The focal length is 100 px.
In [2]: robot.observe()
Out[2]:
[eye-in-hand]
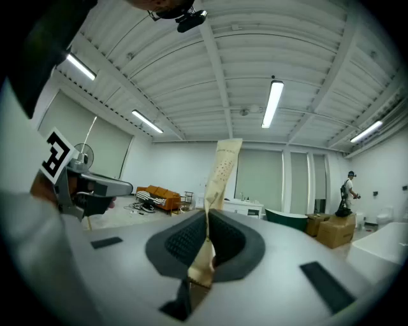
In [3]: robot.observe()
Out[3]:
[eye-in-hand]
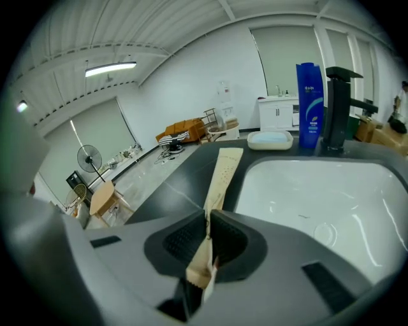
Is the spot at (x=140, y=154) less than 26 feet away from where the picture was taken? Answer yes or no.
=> Yes
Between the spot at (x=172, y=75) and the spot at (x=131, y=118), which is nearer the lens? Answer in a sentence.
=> Of the spot at (x=131, y=118) and the spot at (x=172, y=75), the camera is closer to the spot at (x=172, y=75).
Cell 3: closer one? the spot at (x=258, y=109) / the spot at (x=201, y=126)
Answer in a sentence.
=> Between the spot at (x=258, y=109) and the spot at (x=201, y=126), the one that comes first in depth is the spot at (x=258, y=109).
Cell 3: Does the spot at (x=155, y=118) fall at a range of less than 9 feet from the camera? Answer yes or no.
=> No
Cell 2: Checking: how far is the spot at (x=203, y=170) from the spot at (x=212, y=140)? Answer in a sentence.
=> The real-world distance between the spot at (x=203, y=170) and the spot at (x=212, y=140) is approximately 3.8 feet.
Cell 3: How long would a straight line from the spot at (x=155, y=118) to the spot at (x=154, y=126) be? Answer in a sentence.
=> The estimated distance from the spot at (x=154, y=126) to the spot at (x=155, y=118) is 1.2 feet.
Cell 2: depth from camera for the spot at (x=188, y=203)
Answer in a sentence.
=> The camera is separated from the spot at (x=188, y=203) by 10.2 feet.
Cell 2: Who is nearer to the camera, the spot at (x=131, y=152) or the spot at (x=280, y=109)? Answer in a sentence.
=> Between the spot at (x=131, y=152) and the spot at (x=280, y=109), the one more in the foreground is the spot at (x=280, y=109).
